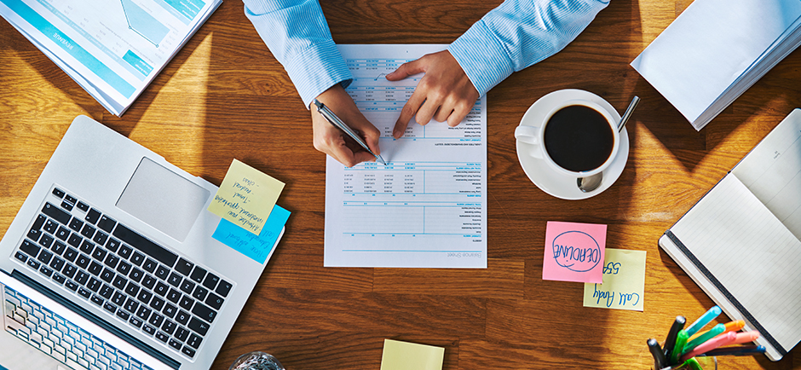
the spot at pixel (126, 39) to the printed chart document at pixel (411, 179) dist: 42.0 cm
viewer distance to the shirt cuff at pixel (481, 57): 60.6 cm
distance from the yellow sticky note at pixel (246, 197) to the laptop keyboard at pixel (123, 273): 18.1 cm
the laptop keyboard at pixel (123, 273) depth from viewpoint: 61.0 cm
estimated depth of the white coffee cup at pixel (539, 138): 55.8 cm
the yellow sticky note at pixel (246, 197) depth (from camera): 62.2 cm
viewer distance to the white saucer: 59.9 cm
